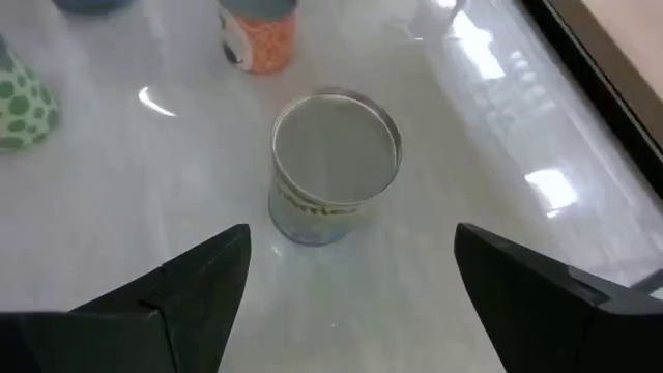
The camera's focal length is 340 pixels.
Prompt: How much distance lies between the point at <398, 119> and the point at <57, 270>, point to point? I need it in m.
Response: Roughly 0.27 meters.

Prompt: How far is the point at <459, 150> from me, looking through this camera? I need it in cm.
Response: Close to 30 centimeters.

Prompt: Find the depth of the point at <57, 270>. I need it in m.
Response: Somewhere near 0.21 meters.

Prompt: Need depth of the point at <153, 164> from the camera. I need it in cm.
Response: 25 centimeters or so.

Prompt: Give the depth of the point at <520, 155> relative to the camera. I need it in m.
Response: Its depth is about 0.31 meters.

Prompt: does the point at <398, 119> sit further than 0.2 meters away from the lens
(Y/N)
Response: Y

